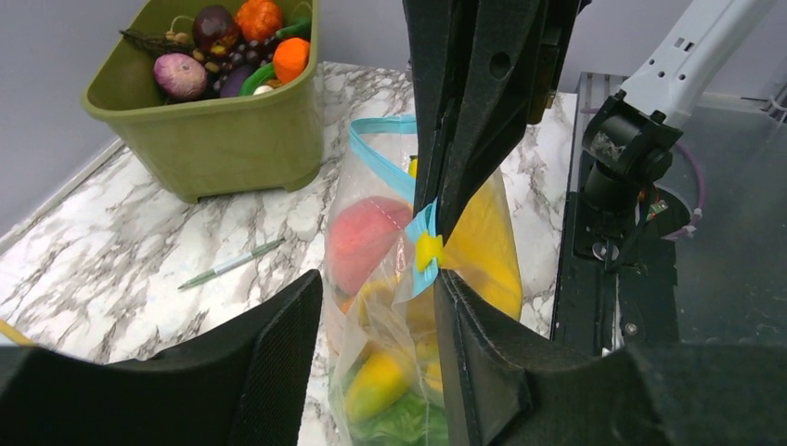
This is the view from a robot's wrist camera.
The bag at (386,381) lies roughly 87 mm from the fingertips.
